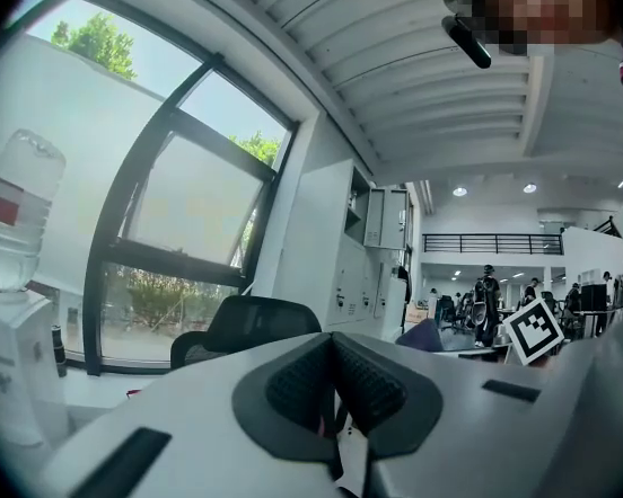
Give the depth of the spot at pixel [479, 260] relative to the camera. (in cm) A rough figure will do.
about 466 cm
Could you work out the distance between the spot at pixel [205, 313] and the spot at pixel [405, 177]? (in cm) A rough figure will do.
about 277 cm
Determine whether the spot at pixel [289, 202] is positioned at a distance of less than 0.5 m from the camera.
nope
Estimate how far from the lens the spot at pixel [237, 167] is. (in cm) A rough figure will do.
about 124 cm
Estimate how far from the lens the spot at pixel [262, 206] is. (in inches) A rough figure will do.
about 53 in
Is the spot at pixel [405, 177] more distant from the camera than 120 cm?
yep
